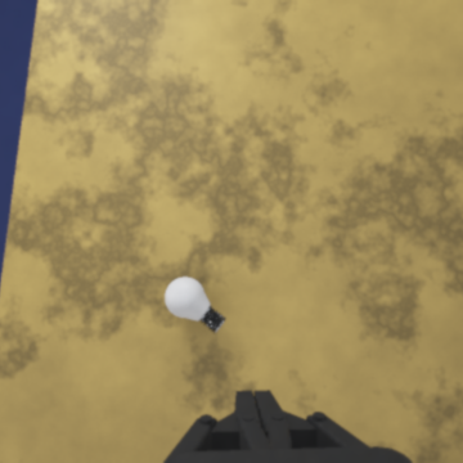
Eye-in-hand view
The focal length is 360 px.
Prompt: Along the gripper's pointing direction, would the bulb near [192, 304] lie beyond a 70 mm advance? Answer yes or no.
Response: yes

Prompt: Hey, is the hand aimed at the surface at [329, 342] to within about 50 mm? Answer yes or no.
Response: no

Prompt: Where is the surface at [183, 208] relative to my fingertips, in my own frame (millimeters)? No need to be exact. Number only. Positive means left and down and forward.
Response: 42, -99, 157

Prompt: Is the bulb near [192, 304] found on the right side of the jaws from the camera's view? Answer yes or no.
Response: no

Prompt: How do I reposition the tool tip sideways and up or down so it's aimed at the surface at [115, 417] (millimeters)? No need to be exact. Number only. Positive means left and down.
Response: 101, 80

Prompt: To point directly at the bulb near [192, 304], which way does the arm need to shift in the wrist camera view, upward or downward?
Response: up

